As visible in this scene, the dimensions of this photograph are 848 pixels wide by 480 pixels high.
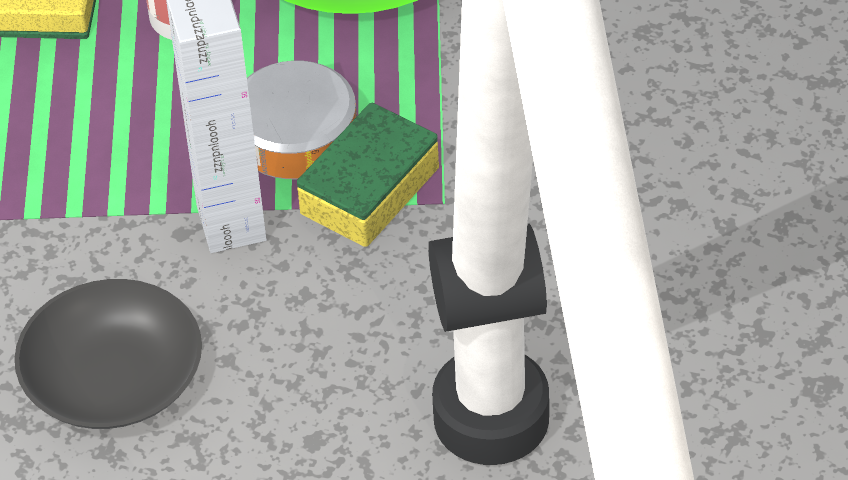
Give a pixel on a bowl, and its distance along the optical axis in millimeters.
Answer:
[108, 353], 1852 millimeters

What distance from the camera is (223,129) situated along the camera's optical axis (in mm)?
1820

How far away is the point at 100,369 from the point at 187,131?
163 mm

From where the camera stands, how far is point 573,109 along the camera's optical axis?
4.101 ft

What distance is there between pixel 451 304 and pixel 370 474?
16.5 centimetres

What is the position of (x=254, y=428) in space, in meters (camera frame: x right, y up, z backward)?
(-0.107, -0.119, -1.814)

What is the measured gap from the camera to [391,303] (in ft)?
6.152

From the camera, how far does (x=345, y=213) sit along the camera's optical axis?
189.0cm

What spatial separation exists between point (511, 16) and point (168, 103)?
0.758m

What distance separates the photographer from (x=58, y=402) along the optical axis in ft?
5.978

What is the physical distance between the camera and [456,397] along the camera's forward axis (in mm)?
1780

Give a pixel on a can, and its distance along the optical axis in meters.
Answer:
(297, 114), 1.937 meters

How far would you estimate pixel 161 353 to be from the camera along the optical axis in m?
1.849

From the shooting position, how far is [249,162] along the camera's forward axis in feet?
6.068

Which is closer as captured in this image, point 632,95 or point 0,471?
point 0,471

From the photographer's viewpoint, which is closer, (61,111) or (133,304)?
(133,304)

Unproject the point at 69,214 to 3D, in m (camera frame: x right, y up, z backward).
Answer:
(-0.238, 0.017, -1.934)

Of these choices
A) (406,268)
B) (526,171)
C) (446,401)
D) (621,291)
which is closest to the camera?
(621,291)

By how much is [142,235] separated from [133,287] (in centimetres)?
6.9
